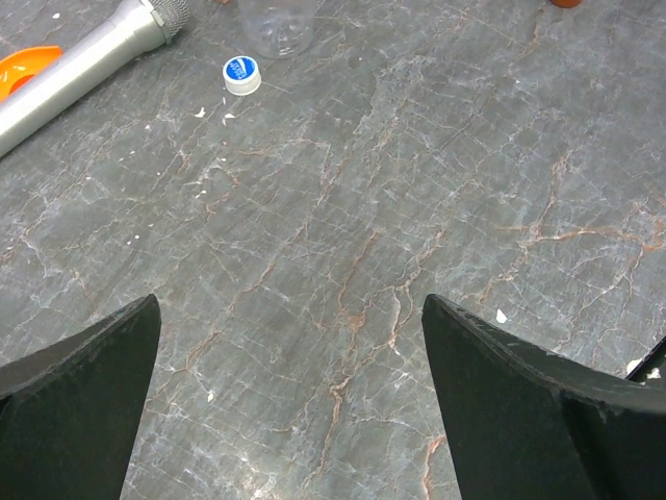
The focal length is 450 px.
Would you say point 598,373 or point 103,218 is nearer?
point 598,373

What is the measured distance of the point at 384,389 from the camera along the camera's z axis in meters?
0.29

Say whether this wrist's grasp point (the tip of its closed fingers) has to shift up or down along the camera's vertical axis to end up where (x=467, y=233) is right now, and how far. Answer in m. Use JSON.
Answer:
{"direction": "up", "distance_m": 0.030}

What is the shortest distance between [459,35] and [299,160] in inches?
7.15

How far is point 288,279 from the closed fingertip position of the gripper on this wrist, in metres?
0.17

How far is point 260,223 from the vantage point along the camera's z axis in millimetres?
330

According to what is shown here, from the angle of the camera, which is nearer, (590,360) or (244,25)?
(590,360)

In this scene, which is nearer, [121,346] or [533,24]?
[121,346]

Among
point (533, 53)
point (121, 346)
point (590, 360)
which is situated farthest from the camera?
point (533, 53)

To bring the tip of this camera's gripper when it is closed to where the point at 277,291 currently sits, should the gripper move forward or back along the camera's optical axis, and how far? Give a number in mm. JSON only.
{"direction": "forward", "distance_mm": 162}

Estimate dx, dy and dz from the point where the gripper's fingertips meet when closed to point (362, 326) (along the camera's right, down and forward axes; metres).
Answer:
(0.033, 0.032, 0.153)

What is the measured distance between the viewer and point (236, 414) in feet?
0.92

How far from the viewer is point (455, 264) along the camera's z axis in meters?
0.32

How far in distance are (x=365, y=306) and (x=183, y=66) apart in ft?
0.87

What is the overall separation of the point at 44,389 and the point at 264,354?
0.734 ft

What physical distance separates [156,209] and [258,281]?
0.10 metres

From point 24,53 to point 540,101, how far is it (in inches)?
17.26

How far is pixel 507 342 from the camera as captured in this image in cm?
10.8

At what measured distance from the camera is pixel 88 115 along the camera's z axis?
37.1 cm

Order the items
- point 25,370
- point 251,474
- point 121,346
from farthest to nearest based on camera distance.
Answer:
1. point 251,474
2. point 121,346
3. point 25,370

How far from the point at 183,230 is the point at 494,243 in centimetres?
22.4

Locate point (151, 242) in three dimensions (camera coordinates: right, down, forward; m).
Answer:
(-0.136, -0.006, 0.326)

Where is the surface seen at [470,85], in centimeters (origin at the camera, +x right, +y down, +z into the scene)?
(11.0, -13.3, 37.3)

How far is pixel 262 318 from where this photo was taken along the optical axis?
30.4 cm

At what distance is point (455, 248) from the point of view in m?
0.32

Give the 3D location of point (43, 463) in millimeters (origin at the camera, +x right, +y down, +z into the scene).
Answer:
(-52, 38, 76)

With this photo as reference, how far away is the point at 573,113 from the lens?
14.24 inches
